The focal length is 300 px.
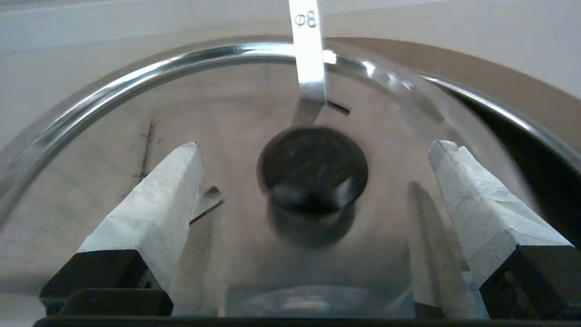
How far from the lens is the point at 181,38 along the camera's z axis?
0.833ft
